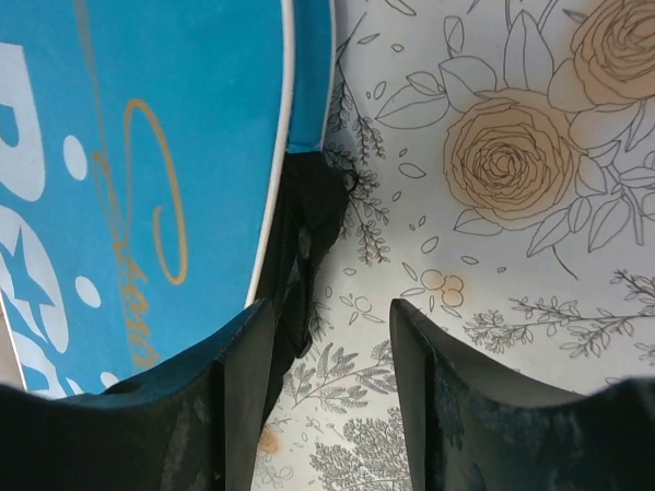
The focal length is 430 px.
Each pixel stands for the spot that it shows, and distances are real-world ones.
distance point (643,211) to point (547,262) = 30 mm
3D distance between point (277,447) and point (463,107) = 241 mm
d(point (31,32), point (253,346)) = 161 mm
measured depth of point (277,447) = 278 mm
nearer of point (547,262) and point (215,312) = point (547,262)
